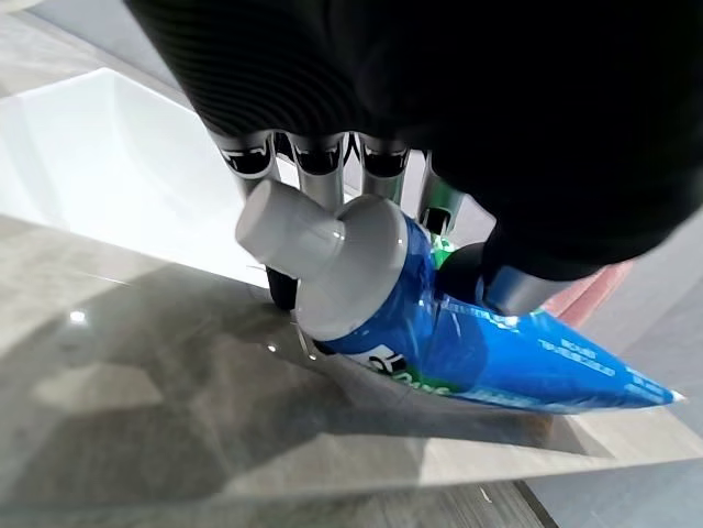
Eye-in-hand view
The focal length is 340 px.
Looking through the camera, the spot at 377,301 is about 10 cm away.
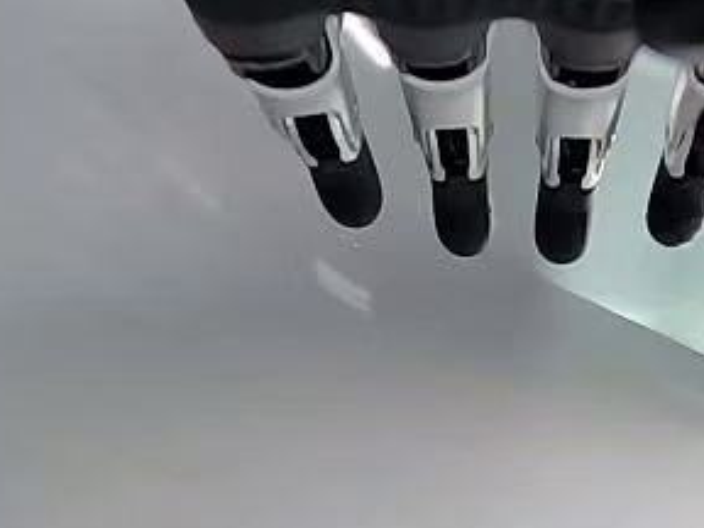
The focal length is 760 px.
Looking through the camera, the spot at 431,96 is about 13 cm away.
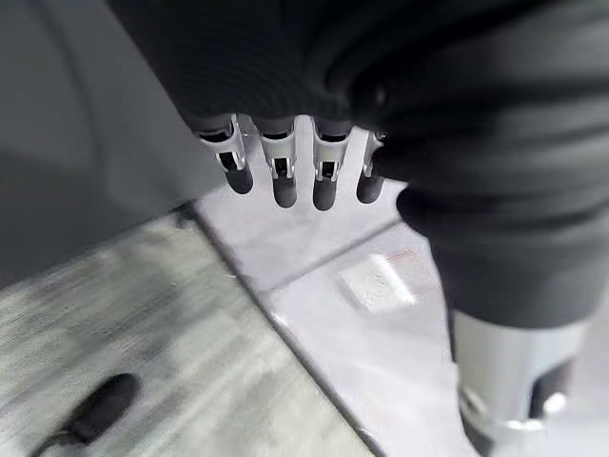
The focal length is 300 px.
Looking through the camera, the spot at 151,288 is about 63 cm away.
